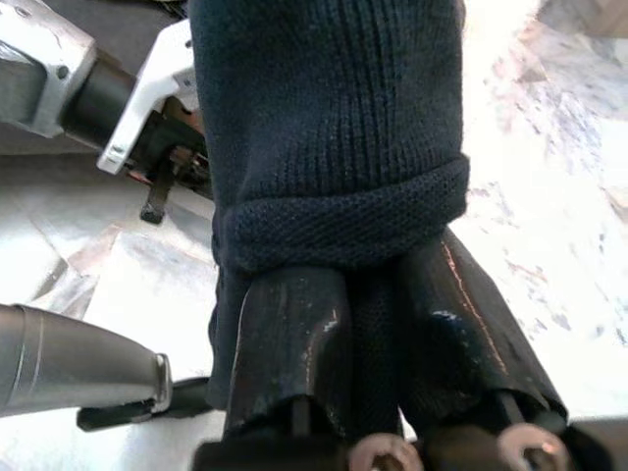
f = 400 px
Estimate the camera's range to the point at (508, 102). 124.4 cm
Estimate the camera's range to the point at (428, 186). 6.6 cm
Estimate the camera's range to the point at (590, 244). 102.9 cm
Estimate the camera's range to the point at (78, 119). 21.8 cm
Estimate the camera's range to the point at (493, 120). 120.2 cm
